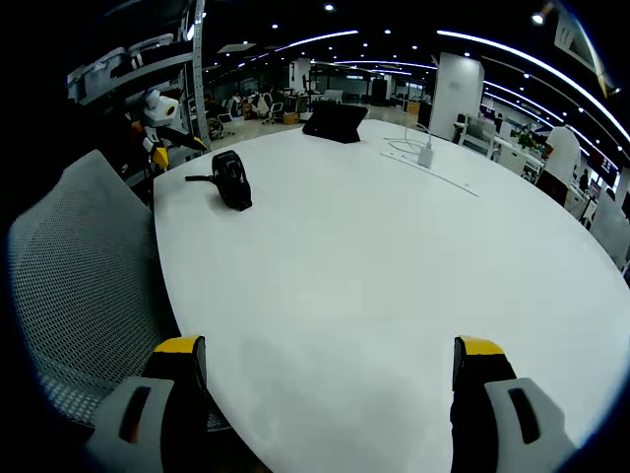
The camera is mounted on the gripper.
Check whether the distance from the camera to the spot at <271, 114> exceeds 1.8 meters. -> Yes.
